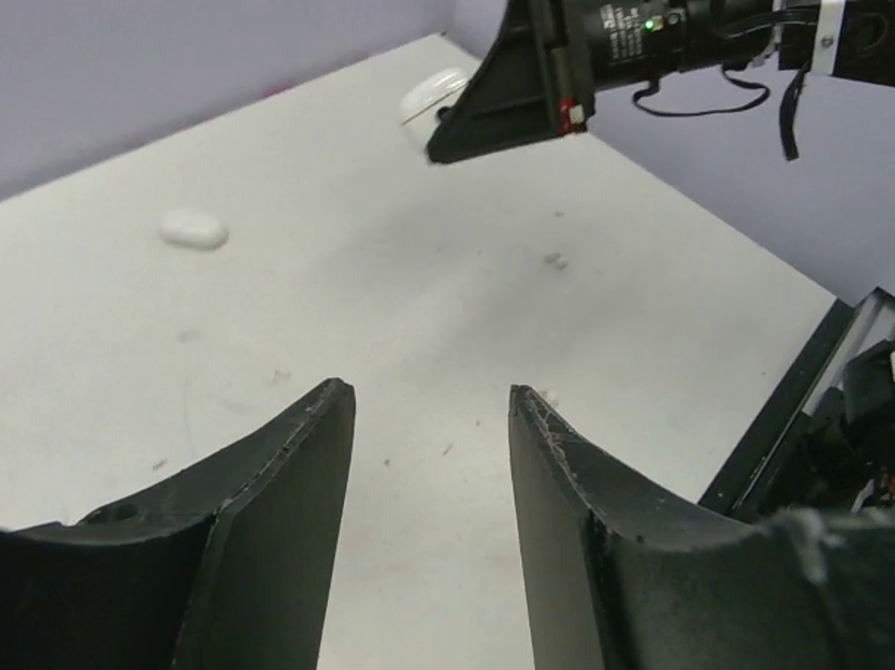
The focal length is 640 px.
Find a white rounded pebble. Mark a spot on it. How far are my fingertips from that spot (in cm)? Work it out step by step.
Where the fingertips would meet: pixel (427, 397), depth ≈ 14.9 cm
White rounded pebble: pixel (190, 228), depth ≈ 65.0 cm
Ahead = object depth - fingertip depth = 65.0 - 14.9 = 50.1 cm
Right of the fingertips ≈ -26.0 cm
Down from the fingertips ≈ -11.6 cm
Distance = sqrt(ahead^2 + right^2 + down^2) = sqrt(50.1^2 + (-26.0)^2 + (-11.6)^2) = 57.6 cm
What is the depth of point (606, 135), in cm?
95.4
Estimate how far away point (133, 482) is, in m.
0.50
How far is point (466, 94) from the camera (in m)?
0.37
